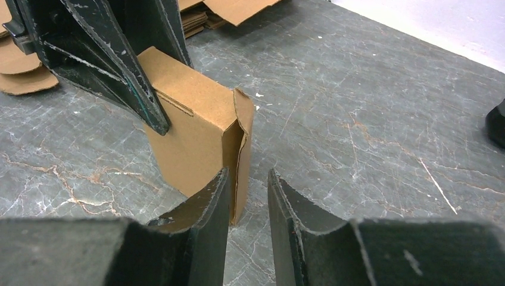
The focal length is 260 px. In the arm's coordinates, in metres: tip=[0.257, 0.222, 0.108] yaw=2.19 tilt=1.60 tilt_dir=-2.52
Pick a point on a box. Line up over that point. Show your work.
Box: pixel (204, 145)
Where the gripper would land: (240, 238)
Offset right in the picture ≈ -0.026 m
Offset up in the picture ≈ 0.015 m
Picture right, in the arm's axes = (cos(yaw), sin(yaw)) = (cos(2.19), sin(2.19)) = (-0.580, 0.814)
Picture up, in the arm's axes = (-sin(yaw), cos(yaw)) = (-0.814, -0.580)
Move = offset right · picture right + offset up · picture up = -0.026 · (-0.580, 0.814) + 0.015 · (-0.814, -0.580) = (0.003, -0.030) m
Goal = tip + move = (0.257, 0.222) + (0.003, -0.030) = (0.260, 0.192) m
Length of the move = √(0.003² + (-0.030)²) = 0.030 m
Lined up before moving (within 0.02 m)? 0.030 ≥ 0.02, so no
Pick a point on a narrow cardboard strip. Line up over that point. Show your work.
Narrow cardboard strip: pixel (32, 81)
Where the gripper would land: (240, 238)
Offset right in the picture ≈ -0.272 m
Offset up in the picture ≈ 0.188 m
Picture right, in the arm's axes = (cos(yaw), sin(yaw)) = (cos(2.19), sin(2.19)) = (-0.580, 0.814)
Picture up, in the arm's axes = (-sin(yaw), cos(yaw)) = (-0.814, -0.580)
Move = offset right · picture right + offset up · picture up = -0.272 · (-0.580, 0.814) + 0.188 · (-0.814, -0.580) = (0.005, -0.330) m
Goal = tip + move = (0.257, 0.222) + (0.005, -0.330) = (0.262, -0.108) m
Length of the move = √(0.005² + (-0.330)²) = 0.330 m
Lined up before moving (within 0.02 m)? 0.330 ≥ 0.02, so no
